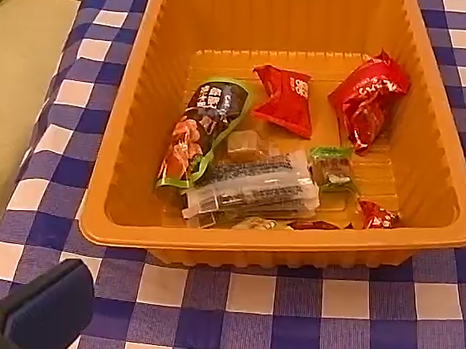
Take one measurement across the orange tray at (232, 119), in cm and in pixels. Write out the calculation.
Physical size ≈ 22.0 cm
Edges: (108, 119), (453, 119)
Size in the image = 453 - 108 = 345 px
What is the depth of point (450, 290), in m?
0.357
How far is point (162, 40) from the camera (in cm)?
45.6
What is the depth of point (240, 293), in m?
0.354
